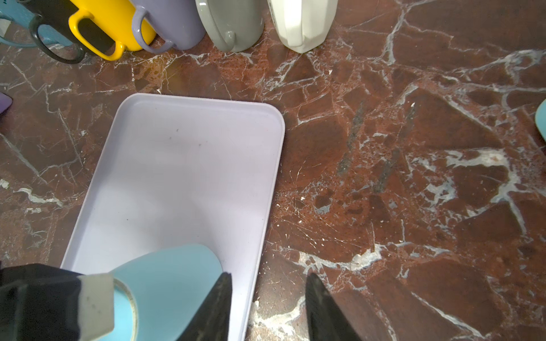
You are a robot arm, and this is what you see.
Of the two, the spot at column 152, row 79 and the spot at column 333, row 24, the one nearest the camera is the spot at column 333, row 24.
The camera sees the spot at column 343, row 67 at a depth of 247 mm.
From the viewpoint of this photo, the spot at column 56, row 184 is 318 mm away.
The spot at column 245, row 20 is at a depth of 250 mm.
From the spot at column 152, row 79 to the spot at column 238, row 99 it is 164 mm.
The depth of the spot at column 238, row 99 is 274 mm.
